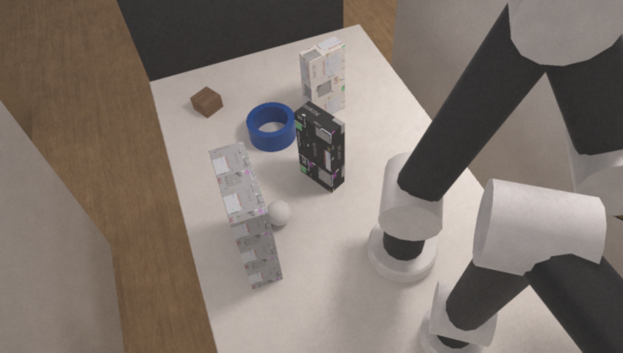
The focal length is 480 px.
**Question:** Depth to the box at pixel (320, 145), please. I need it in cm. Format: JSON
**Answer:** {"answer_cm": 87.9}

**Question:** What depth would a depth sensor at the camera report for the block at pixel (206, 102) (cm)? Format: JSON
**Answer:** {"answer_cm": 109.8}

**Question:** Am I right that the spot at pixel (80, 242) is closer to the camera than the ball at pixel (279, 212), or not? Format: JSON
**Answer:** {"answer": false}

